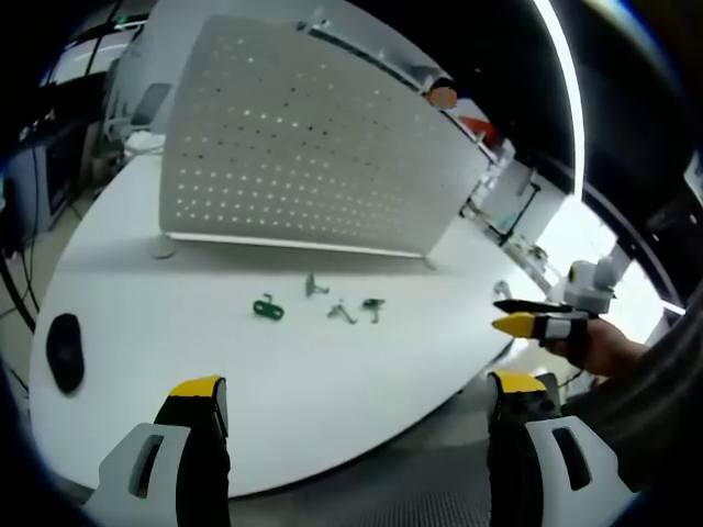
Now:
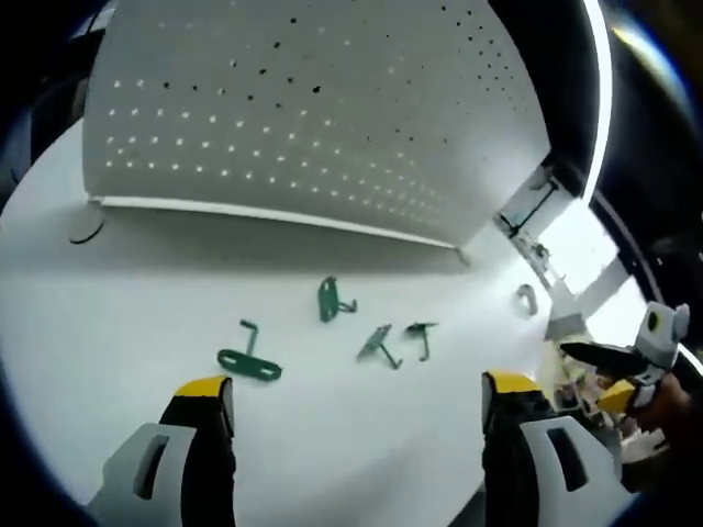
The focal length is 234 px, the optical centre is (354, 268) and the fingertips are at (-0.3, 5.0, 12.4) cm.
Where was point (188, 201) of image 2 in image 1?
[227, 235]
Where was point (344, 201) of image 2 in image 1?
[330, 226]
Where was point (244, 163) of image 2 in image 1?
[264, 203]
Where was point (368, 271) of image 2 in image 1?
[349, 275]
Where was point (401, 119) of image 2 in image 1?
[367, 154]
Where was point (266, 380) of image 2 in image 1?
[275, 319]
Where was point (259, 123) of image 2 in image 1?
[271, 178]
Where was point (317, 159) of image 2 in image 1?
[311, 195]
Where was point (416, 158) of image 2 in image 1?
[381, 185]
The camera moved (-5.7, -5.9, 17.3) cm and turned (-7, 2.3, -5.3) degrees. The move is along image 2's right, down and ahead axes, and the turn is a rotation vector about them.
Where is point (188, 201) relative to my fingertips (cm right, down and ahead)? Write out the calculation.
Match in image 1: (227, 235)
Lens distortion: too large to triangulate
Depth by eye ≈ 19.0 cm
Right of the camera ≈ -17.2 cm
Down from the camera ≈ -6.9 cm
From the fingertips = (right, down, depth) − fingertips = (-17.2, -6.9, 19.0) − (-0.3, 5.0, 12.4) = (-16.9, -11.9, 6.6) cm
Would closing now pinch that exact spot? no
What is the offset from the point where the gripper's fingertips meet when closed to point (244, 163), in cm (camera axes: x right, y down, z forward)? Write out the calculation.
Match in image 1: (264, 203)
Lens distortion: too large to triangulate
Depth by eye ≈ 19.0 cm
Right of the camera ≈ -10.6 cm
Down from the camera ≈ -10.1 cm
From the fingertips = (right, down, depth) − fingertips = (-10.6, -10.1, 19.0) − (-0.3, 5.0, 12.4) = (-10.3, -15.1, 6.6) cm
Would closing now pinch that exact spot? no
